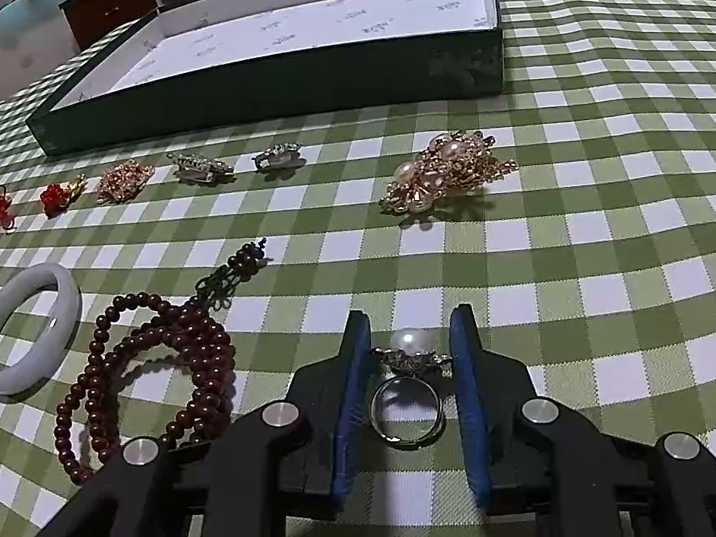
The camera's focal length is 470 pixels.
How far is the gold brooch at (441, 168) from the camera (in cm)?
19.0
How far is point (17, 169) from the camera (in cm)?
27.9
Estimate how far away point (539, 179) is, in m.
0.174
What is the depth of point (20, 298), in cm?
16.5
